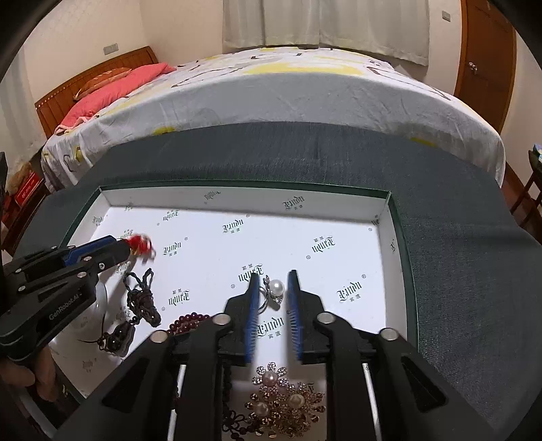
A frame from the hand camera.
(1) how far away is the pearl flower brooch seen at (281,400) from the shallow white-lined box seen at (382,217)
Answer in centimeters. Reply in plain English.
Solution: The distance from the shallow white-lined box seen at (382,217) to the pearl flower brooch seen at (281,400) is 14.9 cm.
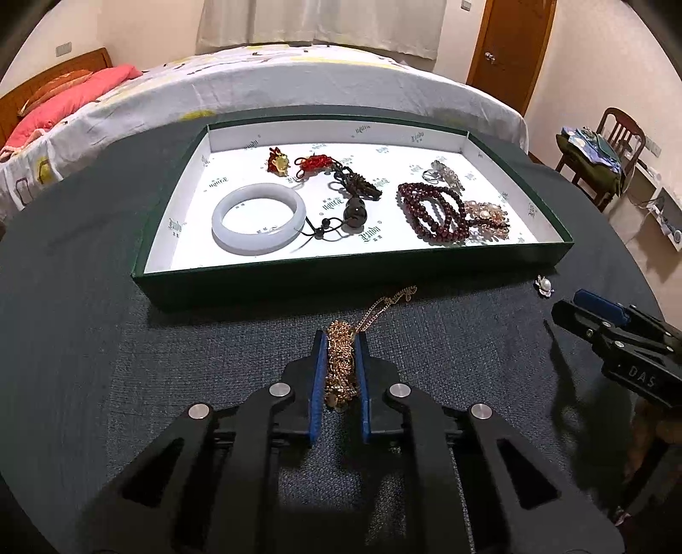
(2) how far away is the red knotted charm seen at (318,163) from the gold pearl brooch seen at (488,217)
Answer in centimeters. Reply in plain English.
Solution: The distance from the gold pearl brooch seen at (488,217) to the red knotted charm seen at (318,163) is 15.9 cm.
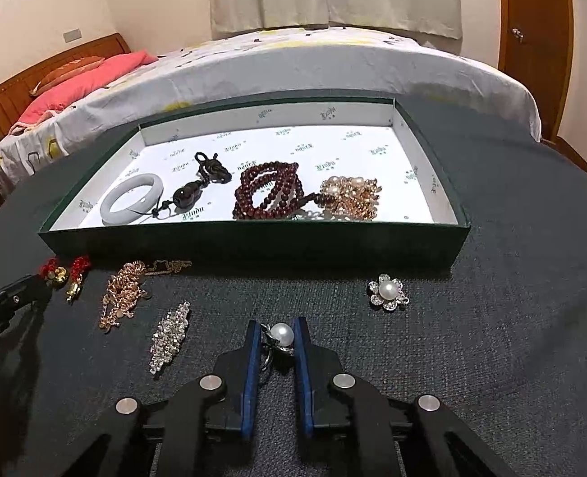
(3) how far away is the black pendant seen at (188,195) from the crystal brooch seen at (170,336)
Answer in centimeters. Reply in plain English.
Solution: The distance from the crystal brooch seen at (170,336) to the black pendant seen at (188,195) is 11.9 cm.
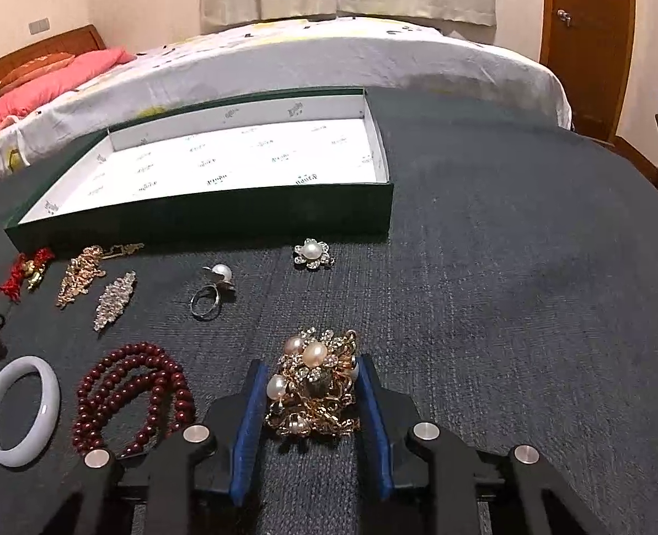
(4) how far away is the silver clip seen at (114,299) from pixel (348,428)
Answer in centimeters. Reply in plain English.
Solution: The distance from pixel (348,428) to the silver clip seen at (114,299) is 14.7 cm.
